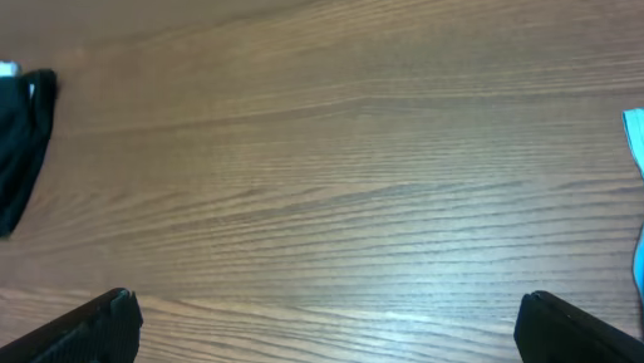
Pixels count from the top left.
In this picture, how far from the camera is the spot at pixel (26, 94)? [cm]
57.9 centimeters
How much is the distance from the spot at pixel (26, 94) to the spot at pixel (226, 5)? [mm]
318 millimeters
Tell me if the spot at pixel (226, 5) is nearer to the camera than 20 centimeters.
no
